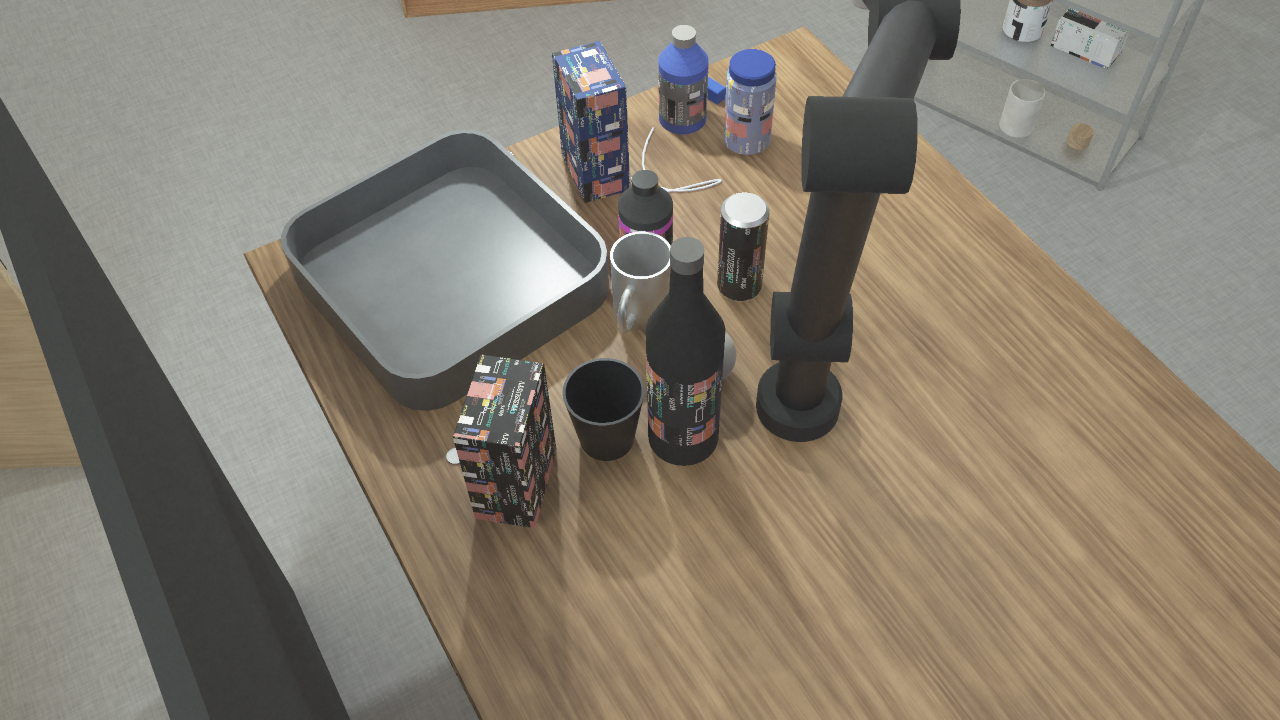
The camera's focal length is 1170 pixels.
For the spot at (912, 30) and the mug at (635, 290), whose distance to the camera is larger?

Farther: the mug at (635, 290)

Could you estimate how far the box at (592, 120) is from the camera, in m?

1.37 m, roughly.

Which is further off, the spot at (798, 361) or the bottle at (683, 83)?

The bottle at (683, 83) is farther.

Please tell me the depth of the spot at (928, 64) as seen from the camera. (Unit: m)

Approximately 2.82 m.

